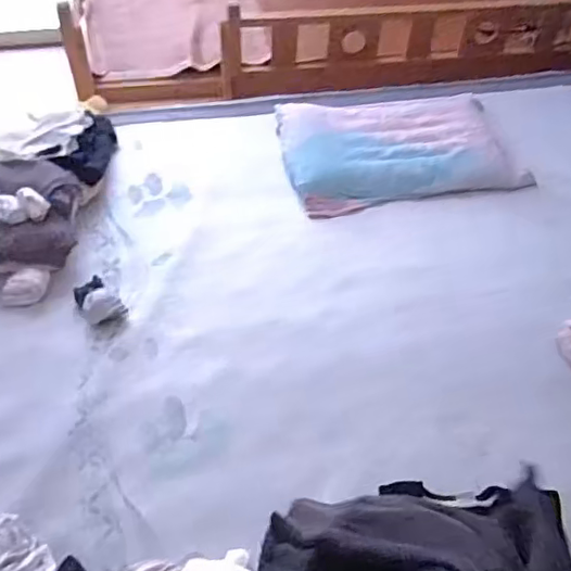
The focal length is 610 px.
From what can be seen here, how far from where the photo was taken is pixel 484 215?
1654 millimetres

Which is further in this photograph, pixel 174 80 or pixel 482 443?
pixel 174 80

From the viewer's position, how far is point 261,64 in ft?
6.659

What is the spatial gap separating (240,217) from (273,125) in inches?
14.28

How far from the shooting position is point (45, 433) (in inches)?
44.88

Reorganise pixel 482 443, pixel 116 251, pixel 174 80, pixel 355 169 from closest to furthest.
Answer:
pixel 482 443 → pixel 116 251 → pixel 355 169 → pixel 174 80

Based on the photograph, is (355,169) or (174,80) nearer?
(355,169)

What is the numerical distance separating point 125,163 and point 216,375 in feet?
2.404

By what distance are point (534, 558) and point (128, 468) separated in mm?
795

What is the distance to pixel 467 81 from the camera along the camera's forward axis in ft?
6.872

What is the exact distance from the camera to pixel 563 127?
5.960 ft

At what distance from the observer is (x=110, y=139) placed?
1703mm

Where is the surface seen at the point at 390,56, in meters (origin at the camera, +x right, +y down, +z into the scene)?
(0.359, -0.783, 2.094)

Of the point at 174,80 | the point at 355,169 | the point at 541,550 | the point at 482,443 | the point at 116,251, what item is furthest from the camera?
the point at 174,80

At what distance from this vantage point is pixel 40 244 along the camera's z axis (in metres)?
1.396

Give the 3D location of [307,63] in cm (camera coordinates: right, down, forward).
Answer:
(7.5, -74.8, 205.9)

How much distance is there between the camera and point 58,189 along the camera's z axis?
1451 mm

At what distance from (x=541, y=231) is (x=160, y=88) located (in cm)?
129.2

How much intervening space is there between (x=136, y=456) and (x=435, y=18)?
1.705 metres

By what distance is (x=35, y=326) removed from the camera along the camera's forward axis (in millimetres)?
1302

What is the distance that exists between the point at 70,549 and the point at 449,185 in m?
1.241

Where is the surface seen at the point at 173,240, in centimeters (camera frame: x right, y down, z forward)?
(-27.4, -11.0, 148.9)
